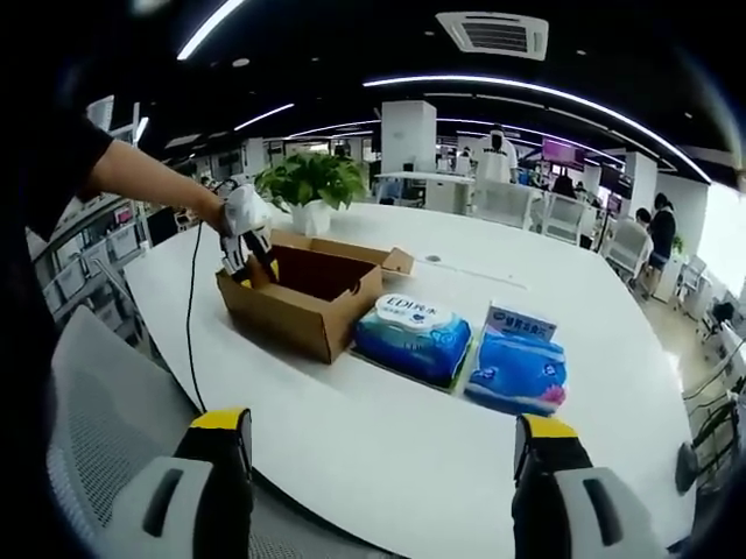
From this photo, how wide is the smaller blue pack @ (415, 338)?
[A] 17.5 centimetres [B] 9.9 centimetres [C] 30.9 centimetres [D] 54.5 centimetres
B

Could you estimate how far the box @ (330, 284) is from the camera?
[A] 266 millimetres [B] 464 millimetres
B

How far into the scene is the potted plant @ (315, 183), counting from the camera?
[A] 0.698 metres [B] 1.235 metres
A

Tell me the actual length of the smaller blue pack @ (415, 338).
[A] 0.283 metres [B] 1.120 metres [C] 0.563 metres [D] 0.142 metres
D

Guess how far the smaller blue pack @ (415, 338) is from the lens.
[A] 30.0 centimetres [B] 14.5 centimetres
A

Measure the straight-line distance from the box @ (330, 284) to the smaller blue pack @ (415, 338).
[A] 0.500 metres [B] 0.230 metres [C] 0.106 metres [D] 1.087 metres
B

